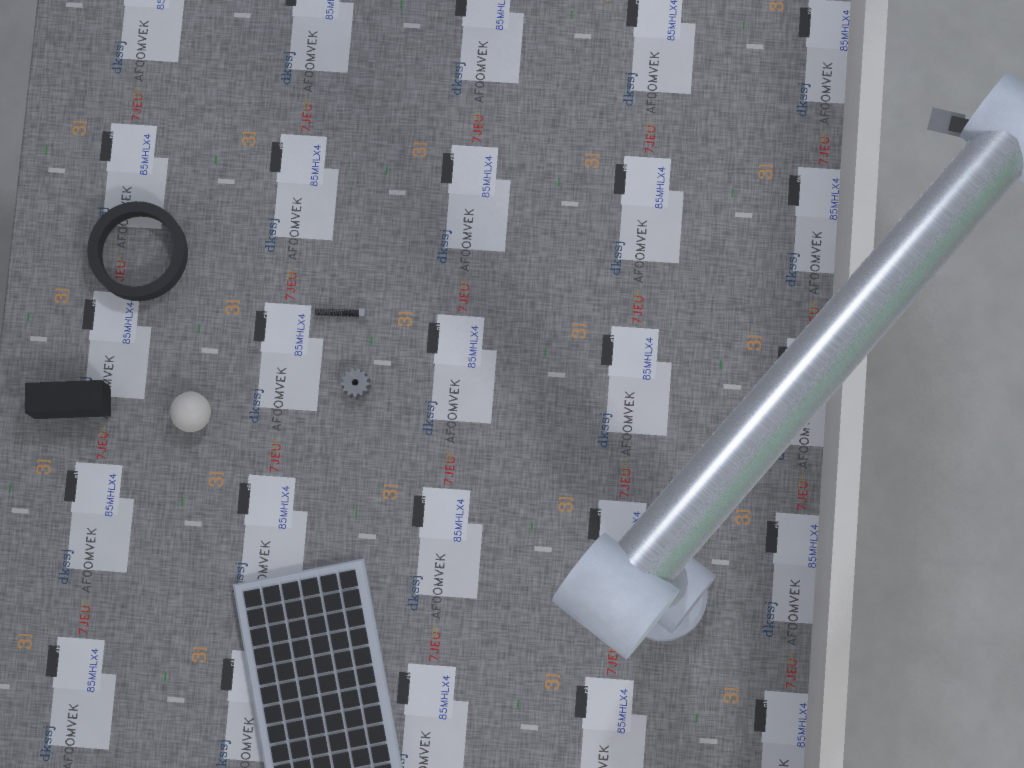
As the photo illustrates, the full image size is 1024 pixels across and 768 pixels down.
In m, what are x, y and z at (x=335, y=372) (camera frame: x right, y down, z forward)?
(-0.174, -0.011, 2.687)

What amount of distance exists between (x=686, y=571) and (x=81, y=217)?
0.74m

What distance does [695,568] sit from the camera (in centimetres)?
243.2

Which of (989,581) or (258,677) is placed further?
(989,581)

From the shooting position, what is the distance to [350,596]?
8.641 feet

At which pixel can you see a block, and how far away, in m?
(68, 399), 2.653 m

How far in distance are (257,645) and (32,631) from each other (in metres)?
0.23

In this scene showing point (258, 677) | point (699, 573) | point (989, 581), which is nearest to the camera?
point (699, 573)

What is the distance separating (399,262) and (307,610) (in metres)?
0.36

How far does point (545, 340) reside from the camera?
268.1cm

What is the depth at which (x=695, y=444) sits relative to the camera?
8.715ft

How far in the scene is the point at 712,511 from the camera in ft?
6.76

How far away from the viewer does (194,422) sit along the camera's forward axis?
2.65m

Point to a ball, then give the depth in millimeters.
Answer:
(190, 411), 2648 millimeters

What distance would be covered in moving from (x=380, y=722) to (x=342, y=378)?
1.107 ft

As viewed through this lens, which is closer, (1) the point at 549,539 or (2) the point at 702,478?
(2) the point at 702,478

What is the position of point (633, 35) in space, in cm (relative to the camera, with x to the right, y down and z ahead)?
(12.2, -34.9, 272.5)

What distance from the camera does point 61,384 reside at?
265.6 centimetres

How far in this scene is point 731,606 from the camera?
2.63 metres
